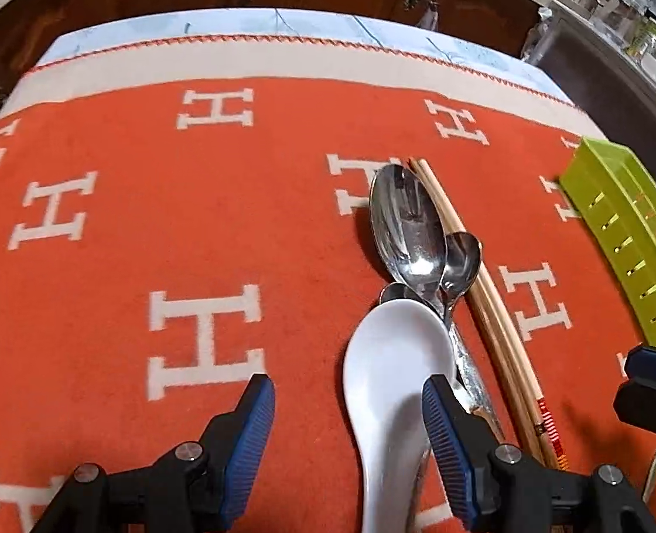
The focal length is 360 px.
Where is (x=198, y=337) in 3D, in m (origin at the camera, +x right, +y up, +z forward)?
(-0.052, -0.027, 0.134)

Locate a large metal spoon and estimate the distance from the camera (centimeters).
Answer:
[407,225], 16.0 centimeters

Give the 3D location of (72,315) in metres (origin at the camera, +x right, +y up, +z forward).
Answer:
(-0.110, -0.019, 0.125)

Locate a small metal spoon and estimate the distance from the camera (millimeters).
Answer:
(460, 260), 160 millimeters

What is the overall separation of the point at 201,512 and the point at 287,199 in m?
0.145

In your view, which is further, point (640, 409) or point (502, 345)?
point (502, 345)

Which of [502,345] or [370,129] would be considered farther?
[370,129]

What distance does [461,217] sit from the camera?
199mm

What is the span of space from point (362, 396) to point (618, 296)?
0.219m

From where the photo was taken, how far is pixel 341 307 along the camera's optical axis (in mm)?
154

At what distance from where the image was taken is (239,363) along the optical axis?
0.132 metres

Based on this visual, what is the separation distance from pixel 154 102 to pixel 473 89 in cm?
28.0

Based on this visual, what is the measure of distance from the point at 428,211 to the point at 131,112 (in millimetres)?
191

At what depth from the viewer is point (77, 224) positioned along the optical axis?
0.480 feet

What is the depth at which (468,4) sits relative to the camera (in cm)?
66.4

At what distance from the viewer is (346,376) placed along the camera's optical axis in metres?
0.131

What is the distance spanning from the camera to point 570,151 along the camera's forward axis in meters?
0.294

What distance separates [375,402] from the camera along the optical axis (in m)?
0.129

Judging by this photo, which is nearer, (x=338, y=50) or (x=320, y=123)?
(x=320, y=123)

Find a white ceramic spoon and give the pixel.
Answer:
[393, 365]
